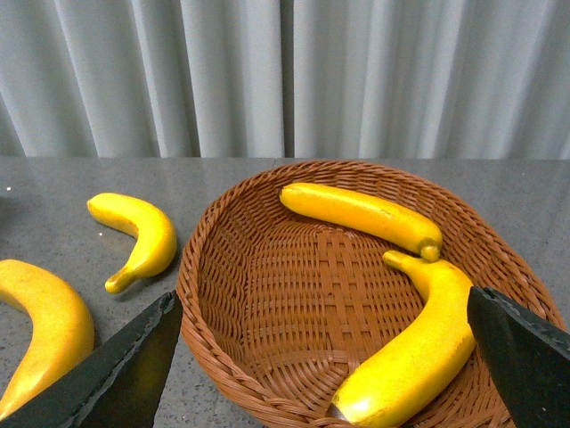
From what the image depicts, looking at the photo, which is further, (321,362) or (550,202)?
(550,202)

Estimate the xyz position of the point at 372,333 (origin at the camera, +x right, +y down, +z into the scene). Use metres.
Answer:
(0.068, 0.091, 0.277)

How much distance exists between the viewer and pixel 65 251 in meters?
0.394

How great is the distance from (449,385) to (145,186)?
0.471 metres

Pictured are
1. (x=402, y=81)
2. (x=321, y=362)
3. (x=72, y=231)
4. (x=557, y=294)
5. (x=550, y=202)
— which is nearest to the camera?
(x=321, y=362)

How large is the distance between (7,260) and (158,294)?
142mm

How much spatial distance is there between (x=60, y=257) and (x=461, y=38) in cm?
63.3

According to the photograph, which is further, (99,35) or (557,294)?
(99,35)

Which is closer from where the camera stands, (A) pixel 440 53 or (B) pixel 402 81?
(A) pixel 440 53

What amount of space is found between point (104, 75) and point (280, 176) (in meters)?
0.405

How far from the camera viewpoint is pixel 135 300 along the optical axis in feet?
1.066

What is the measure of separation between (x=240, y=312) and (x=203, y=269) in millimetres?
48

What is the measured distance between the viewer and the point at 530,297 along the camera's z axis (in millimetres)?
236

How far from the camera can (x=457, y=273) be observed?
0.943 feet

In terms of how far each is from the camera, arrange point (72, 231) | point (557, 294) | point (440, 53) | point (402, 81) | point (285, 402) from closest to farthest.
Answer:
point (285, 402)
point (557, 294)
point (72, 231)
point (440, 53)
point (402, 81)

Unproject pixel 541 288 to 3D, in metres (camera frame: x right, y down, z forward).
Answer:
(0.174, 0.048, 0.239)

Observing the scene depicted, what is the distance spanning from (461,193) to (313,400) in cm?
39.6

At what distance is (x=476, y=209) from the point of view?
0.465 metres

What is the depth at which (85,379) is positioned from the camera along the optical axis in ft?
0.220

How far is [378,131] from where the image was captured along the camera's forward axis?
627mm

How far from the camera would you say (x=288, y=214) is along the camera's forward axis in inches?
16.55

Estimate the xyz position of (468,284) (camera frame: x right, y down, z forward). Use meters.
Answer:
(0.141, 0.051, 0.270)

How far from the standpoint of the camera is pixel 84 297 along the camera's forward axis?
0.329 meters
